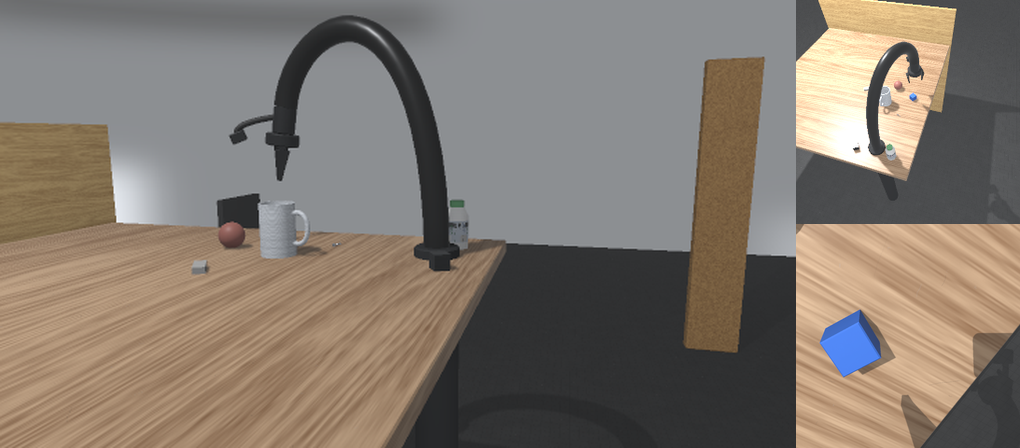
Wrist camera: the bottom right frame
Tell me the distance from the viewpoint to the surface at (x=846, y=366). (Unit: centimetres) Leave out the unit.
21.2
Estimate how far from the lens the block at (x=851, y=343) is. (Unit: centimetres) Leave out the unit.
20.6
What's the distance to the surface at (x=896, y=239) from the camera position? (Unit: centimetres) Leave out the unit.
21.5
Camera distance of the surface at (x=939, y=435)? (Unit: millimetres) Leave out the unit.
1383
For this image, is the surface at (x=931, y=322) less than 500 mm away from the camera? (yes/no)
yes
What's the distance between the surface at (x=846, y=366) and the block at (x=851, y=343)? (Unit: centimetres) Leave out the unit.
1.9
